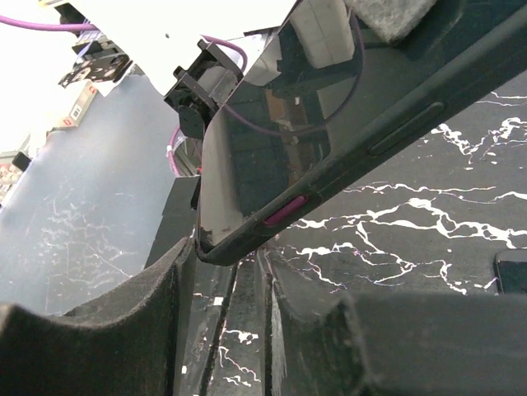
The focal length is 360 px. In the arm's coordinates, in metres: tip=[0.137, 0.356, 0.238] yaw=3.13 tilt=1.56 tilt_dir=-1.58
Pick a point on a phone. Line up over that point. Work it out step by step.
Phone: pixel (342, 95)
Where the gripper would land: (223, 243)
Offset right in the picture ≈ 0.056 m
Offset up in the picture ≈ -0.005 m, ignoring height (the point only appears above the landing spot because of the viewpoint)
Picture right, in the arm's axes = (cos(yaw), sin(yaw)) = (cos(3.13), sin(3.13)) = (-1.000, 0.012)
Picture up, in the arm's axes = (-sin(yaw), cos(yaw)) = (-0.012, -1.000)
Move = offset right · picture right + offset up · picture up = 0.056 · (-1.000, 0.012) + (-0.005) · (-0.012, -1.000) = (-0.056, 0.006) m
Goal = tip + move = (0.137, 0.356) + (-0.056, 0.006) = (0.081, 0.362) m
Distance to move = √((-0.056)² + 0.006²) = 0.056 m
Lined up before the move (within 0.02 m)? 0.056 ≥ 0.02, so no
